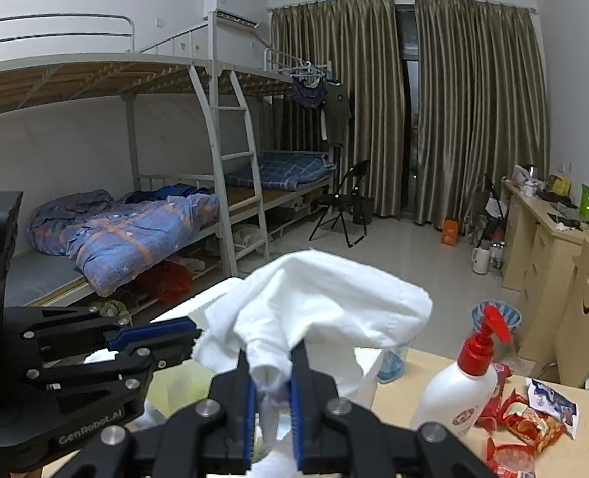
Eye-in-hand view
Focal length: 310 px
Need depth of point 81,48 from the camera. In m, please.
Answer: 1.63 m
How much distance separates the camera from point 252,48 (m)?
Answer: 3.33 m
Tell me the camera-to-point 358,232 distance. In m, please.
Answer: 3.14 m
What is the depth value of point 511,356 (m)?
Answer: 1.32 m
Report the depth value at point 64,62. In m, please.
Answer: 0.88 m
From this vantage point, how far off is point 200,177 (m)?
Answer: 1.96 m
